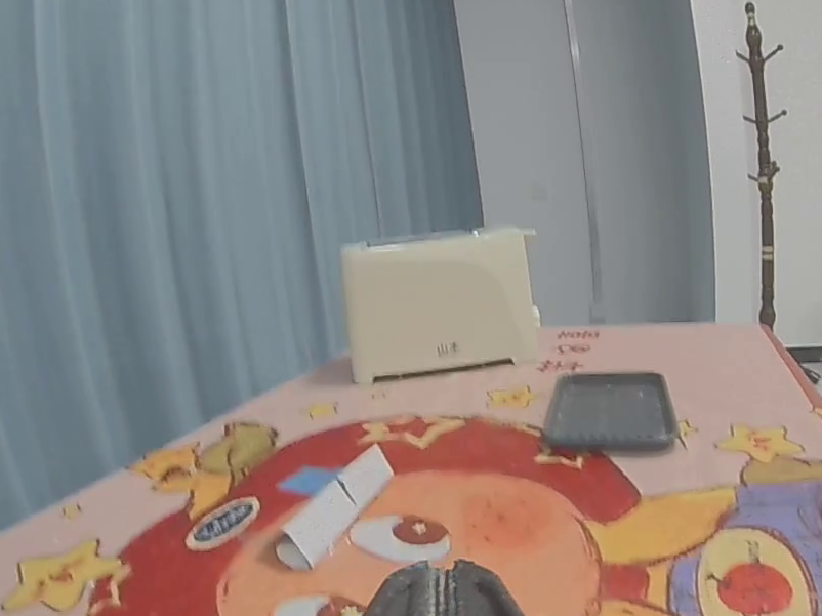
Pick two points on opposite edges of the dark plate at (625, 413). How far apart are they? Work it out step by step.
Actual size ≈ 11.1 cm
Edges: (545, 413), (674, 413)
Size in the image = 674 − 545 = 129 px
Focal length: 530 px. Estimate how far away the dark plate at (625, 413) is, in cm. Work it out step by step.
Depth = focal length × actual size / size in the image = 530 × 11.1 / 129 = 45.6 cm
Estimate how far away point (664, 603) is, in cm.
22.6
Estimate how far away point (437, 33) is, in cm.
252.1
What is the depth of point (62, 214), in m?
0.853
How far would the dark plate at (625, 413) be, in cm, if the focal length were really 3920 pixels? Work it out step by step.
Depth = focal length × actual size / size in the image = 3920 × 11.1 / 129 = 337.3 cm
